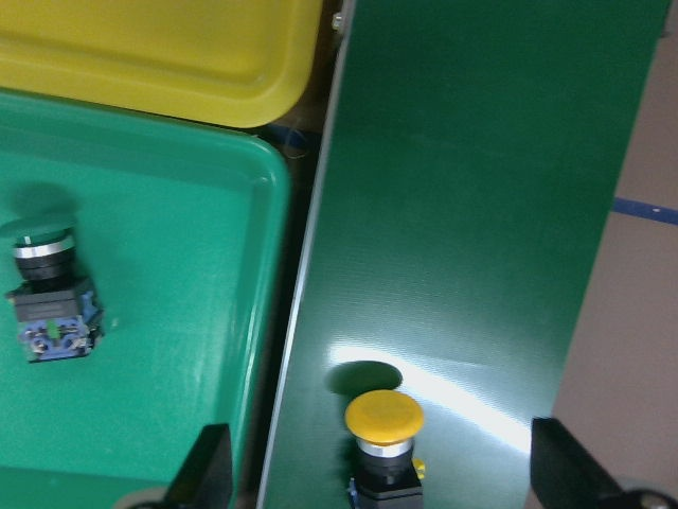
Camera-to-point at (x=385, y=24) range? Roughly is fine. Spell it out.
two hundred eighteen millimetres

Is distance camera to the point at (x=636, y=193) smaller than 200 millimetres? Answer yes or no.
no

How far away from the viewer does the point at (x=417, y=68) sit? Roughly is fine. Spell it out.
two hundred twenty-three millimetres

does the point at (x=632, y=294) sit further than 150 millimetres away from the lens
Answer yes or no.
yes

